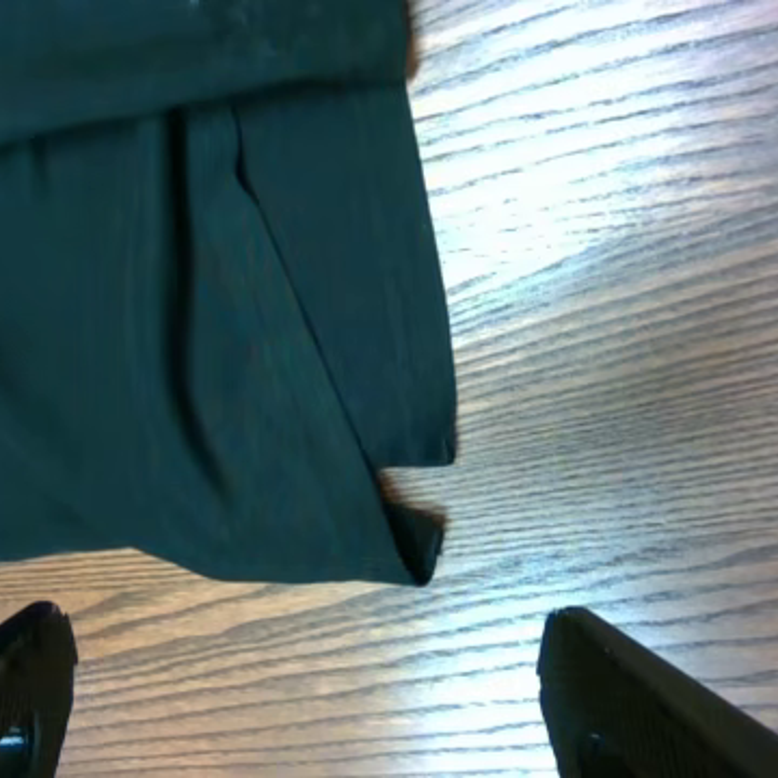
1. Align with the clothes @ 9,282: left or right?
Left
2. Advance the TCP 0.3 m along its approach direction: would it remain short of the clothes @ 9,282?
No
